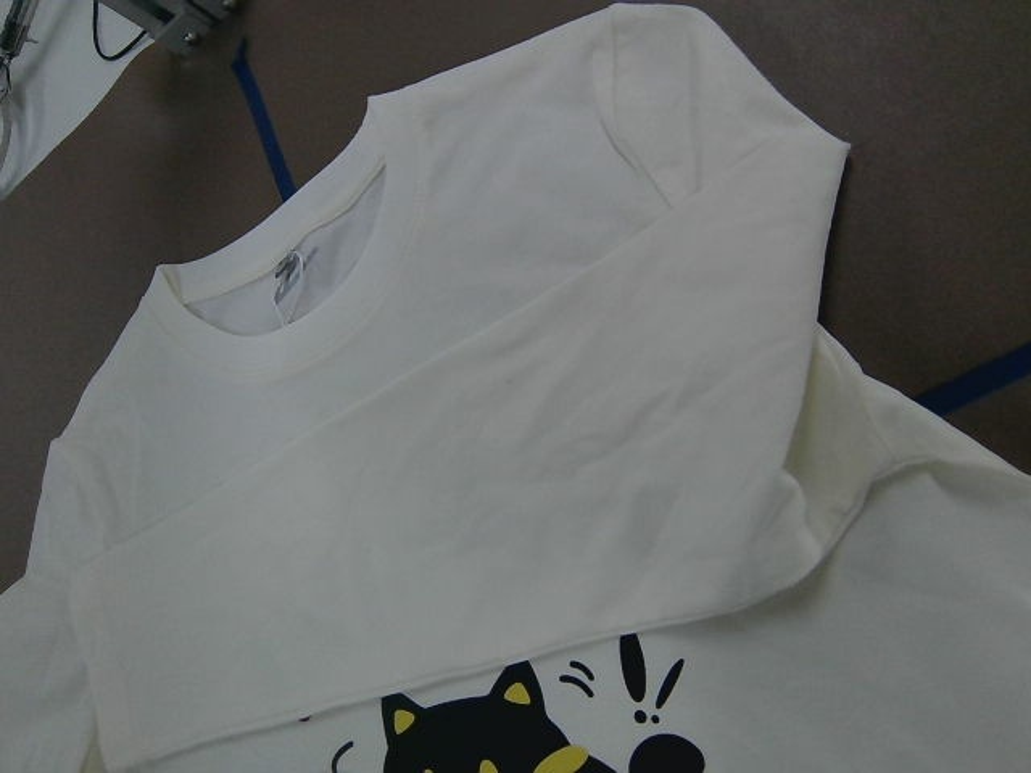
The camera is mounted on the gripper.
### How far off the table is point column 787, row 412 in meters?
It's 0.016 m up.

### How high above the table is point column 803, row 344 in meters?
Its height is 0.019 m.

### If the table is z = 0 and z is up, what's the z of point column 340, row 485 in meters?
Its height is 0.000 m.

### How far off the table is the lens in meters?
It's 0.300 m up.

